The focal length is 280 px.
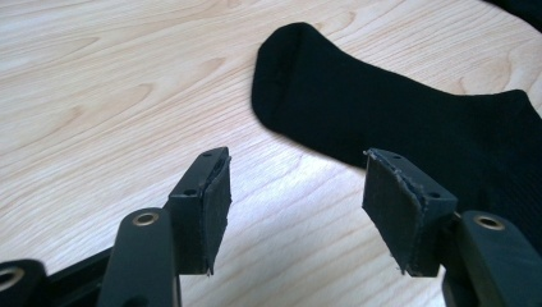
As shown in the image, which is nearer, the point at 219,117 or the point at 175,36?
the point at 219,117

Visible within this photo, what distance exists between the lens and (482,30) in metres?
0.221

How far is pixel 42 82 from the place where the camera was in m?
0.171

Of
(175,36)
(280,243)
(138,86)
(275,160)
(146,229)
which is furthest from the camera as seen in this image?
(175,36)

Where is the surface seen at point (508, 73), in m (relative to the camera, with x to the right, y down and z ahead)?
(0.167, -0.057, 0.194)

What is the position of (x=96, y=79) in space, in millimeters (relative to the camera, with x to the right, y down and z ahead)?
(-111, -47, 175)

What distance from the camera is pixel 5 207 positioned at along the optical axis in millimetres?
130

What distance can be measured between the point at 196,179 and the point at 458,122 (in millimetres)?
163

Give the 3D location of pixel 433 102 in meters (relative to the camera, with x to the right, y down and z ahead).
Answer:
(0.102, -0.032, 0.174)

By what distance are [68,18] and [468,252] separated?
10.70 inches

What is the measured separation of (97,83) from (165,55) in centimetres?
4.6

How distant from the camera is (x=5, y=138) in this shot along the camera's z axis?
5.87 inches

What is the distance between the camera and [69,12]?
0.209m

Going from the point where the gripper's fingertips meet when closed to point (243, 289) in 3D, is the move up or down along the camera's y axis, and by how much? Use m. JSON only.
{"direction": "down", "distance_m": 0.049}

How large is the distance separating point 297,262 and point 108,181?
10.1 centimetres

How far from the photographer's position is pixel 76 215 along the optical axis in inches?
5.09

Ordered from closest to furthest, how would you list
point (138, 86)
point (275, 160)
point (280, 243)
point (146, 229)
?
point (146, 229) → point (280, 243) → point (275, 160) → point (138, 86)

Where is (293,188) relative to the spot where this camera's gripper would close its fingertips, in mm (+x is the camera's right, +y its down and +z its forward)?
(2, 10, 28)

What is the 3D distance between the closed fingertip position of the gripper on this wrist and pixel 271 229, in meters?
0.034

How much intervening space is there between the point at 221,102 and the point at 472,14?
0.226 m

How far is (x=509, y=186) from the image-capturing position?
0.145m

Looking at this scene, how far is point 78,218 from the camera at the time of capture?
5.06 inches

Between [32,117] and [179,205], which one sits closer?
[179,205]

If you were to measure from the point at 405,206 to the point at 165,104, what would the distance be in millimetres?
143

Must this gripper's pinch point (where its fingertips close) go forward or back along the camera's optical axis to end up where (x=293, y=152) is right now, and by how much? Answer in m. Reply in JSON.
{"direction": "forward", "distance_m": 0.039}

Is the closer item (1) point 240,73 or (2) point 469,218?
(2) point 469,218

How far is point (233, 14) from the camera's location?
8.54 inches
